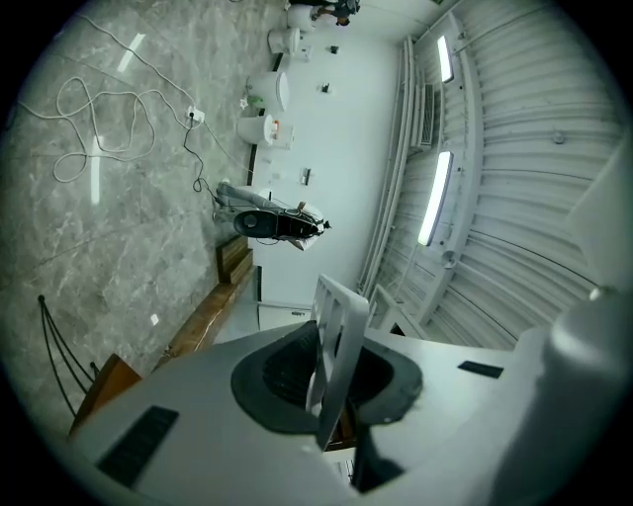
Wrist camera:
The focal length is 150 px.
### What depth does the camera see the spot at <275, 252> at? Roughly is fine. Say it as you would aloud.
two hundred eighty-one centimetres

### depth of the spot at <362, 157>
Roughly is fine. Say it as you would aloud.
two hundred thirty-nine centimetres

### How long would a straight line from the spot at <406, 249> to the spot at <275, 252> be? Roughly is fine. Say it as you would aloud.
two hundred thirty-eight centimetres

### the spot at <406, 249> further than 400 centimetres from cam
Answer yes or no.
no

